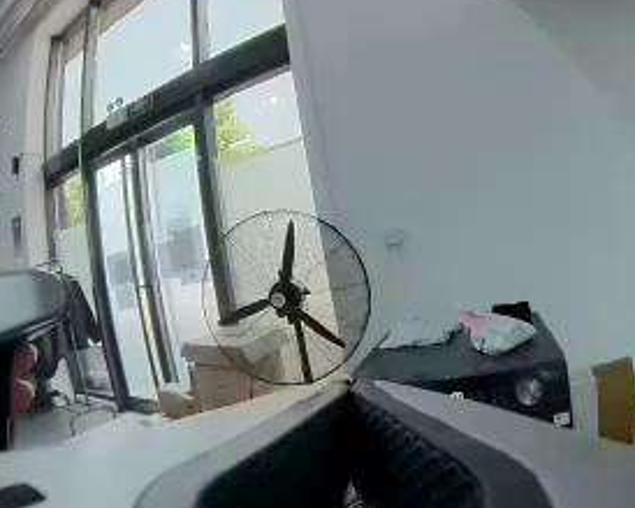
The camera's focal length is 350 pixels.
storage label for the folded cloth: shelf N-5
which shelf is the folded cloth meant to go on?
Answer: shelf N-5
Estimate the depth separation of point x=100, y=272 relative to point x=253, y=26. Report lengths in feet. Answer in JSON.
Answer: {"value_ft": 4}
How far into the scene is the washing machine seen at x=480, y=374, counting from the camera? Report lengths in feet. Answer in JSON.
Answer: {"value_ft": 3}
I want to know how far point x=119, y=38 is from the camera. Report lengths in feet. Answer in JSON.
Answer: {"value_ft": 11}
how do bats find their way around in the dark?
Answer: most bats use echolocation, making sounds and listening for the echoes.
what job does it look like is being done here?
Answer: maybe handling laundry
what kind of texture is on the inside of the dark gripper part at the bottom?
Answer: a bumpy grid texture
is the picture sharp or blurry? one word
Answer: blurry
